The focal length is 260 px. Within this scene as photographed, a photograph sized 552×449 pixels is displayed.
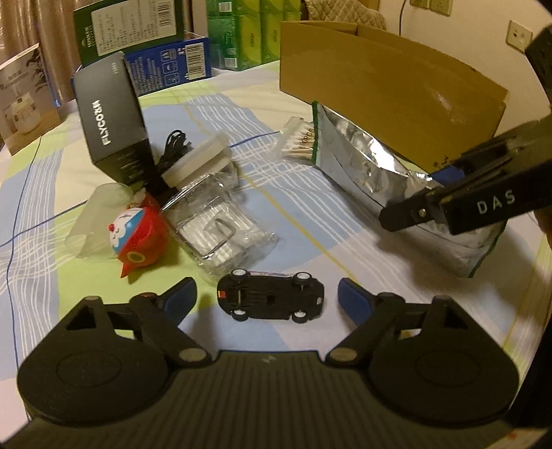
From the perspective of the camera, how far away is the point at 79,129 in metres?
0.34

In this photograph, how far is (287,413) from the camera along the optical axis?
0.136ft

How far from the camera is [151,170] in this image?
225 millimetres

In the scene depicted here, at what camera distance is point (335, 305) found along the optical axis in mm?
166

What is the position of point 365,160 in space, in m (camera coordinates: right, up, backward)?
(0.070, 0.042, -0.174)

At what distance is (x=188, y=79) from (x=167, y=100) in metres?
0.10

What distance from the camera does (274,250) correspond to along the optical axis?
20.2 centimetres

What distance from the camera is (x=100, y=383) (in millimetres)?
41

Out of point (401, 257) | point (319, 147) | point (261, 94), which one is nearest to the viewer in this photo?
point (401, 257)

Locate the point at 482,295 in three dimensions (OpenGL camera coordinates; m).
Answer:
(0.190, -0.068, -0.162)

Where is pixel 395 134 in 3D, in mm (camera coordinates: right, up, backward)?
(159, 106, -284)

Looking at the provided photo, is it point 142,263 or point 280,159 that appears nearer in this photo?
point 142,263

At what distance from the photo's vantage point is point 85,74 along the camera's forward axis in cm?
13.0

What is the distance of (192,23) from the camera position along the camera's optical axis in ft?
3.46

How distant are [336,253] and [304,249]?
0.03 metres

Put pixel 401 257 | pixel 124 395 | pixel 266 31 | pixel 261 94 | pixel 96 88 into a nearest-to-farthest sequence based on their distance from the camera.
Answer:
pixel 124 395
pixel 96 88
pixel 401 257
pixel 261 94
pixel 266 31

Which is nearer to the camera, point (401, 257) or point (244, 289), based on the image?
point (244, 289)

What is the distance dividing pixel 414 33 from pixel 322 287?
98.8cm

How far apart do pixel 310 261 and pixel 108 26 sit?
0.49 metres

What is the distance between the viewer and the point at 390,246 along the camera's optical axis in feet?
0.66

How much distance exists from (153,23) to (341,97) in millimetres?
357

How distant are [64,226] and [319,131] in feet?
0.89
